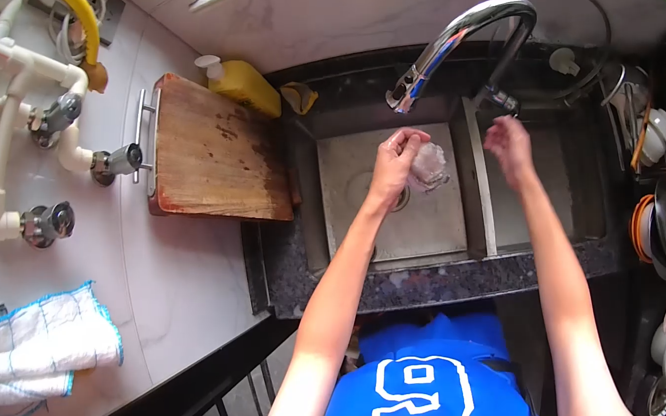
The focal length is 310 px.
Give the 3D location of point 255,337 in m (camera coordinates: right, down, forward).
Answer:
(-0.190, 0.296, 0.659)

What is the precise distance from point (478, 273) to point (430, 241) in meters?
0.232

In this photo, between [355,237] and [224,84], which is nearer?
[355,237]

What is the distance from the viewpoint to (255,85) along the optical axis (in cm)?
59.5

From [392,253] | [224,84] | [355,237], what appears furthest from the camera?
[392,253]

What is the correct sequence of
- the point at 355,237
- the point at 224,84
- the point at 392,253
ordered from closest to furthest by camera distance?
the point at 355,237, the point at 224,84, the point at 392,253

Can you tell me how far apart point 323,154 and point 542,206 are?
2.161 feet

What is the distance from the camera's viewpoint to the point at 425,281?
639 millimetres

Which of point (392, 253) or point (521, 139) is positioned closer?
point (521, 139)

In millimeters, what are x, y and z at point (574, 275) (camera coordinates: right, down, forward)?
(335, 88, 322)

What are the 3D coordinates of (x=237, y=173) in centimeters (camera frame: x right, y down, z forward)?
(-17.7, -6.6, 54.8)

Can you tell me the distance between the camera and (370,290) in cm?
66.0

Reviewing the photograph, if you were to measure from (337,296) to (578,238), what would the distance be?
0.750m

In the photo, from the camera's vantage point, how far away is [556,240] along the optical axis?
357 millimetres

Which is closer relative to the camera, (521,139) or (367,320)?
(521,139)

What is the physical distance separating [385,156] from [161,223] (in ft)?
1.147

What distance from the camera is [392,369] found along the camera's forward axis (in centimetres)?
37.1

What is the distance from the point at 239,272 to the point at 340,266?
0.308 meters

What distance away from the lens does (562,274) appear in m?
0.333

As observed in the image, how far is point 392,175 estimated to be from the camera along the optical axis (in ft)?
1.372

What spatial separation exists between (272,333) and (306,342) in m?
0.385

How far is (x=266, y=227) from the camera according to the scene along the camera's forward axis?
714mm

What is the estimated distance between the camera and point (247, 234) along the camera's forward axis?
673 millimetres
